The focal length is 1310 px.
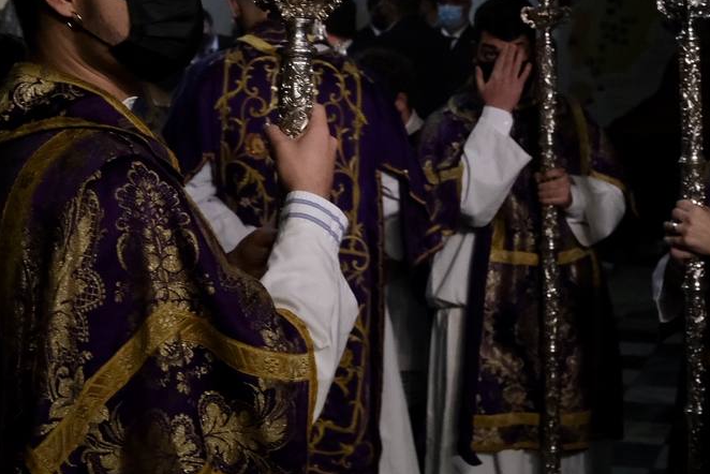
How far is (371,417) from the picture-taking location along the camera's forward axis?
344 centimetres

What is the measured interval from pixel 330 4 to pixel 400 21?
249 inches

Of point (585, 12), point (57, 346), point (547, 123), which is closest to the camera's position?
point (57, 346)

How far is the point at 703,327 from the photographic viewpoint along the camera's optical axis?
2.69 metres

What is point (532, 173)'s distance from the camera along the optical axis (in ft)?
12.2

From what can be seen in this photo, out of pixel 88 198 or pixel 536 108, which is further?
pixel 536 108

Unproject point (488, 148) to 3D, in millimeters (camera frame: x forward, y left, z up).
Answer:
(3607, -370, 245)

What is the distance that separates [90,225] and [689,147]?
1.46 meters

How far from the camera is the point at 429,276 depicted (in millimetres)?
3844

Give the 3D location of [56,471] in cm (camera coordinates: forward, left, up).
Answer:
(159, 36, -28)

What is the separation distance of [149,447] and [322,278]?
14.0 inches

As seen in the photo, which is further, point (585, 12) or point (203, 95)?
point (585, 12)

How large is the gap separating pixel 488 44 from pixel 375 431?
3.70 ft

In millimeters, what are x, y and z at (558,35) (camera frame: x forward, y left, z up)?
(8737, -1370, 1356)

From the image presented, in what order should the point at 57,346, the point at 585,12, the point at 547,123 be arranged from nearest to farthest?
the point at 57,346, the point at 547,123, the point at 585,12

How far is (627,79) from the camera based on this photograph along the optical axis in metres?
9.31

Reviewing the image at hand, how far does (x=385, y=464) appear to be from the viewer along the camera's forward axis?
355 cm

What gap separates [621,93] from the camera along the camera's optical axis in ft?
30.6

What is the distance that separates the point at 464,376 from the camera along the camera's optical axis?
12.5 feet

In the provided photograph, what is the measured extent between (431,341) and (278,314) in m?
2.35

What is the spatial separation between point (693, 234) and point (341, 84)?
1089 millimetres

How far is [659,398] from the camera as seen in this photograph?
6.26 m

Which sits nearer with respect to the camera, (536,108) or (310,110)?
(310,110)
